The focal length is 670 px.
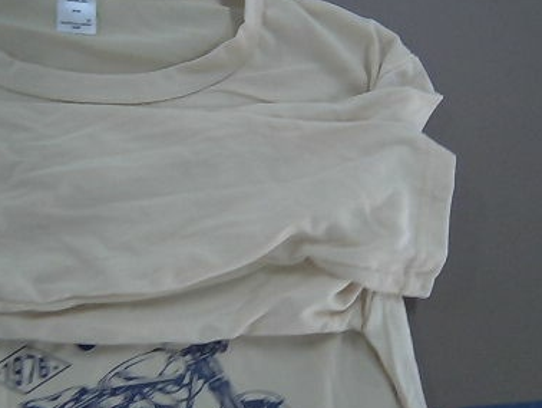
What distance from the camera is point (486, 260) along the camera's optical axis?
394mm

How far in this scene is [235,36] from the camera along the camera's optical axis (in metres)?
0.394

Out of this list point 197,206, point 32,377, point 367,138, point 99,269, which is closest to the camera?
point 32,377

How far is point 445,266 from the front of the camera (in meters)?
0.387

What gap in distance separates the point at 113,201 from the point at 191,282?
59 millimetres

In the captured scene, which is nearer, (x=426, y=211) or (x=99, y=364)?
(x=99, y=364)

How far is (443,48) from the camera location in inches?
17.00

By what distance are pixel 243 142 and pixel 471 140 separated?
14.6 cm

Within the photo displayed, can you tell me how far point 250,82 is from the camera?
1.285 ft

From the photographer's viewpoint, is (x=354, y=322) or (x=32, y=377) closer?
(x=32, y=377)

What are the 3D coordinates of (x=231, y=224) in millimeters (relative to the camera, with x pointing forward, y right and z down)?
(361, -21, 11)

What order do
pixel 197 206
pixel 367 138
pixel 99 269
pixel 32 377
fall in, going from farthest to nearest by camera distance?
pixel 367 138, pixel 197 206, pixel 99 269, pixel 32 377

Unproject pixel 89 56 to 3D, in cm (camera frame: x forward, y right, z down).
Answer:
(37.0, -10.0, -8.1)

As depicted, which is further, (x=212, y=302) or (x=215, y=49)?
(x=215, y=49)

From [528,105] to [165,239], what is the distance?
25.1cm

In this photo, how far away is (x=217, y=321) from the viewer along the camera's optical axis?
1.117 ft

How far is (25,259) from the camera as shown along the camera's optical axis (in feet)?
1.078

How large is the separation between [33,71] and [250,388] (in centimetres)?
20.3

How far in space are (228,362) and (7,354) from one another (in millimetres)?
107

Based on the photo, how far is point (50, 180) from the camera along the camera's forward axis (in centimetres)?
34.4

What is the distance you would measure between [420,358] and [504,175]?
0.129 metres

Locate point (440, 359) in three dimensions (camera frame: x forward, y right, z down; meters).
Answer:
(0.368, 0.094, 0.086)

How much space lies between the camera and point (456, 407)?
0.361m
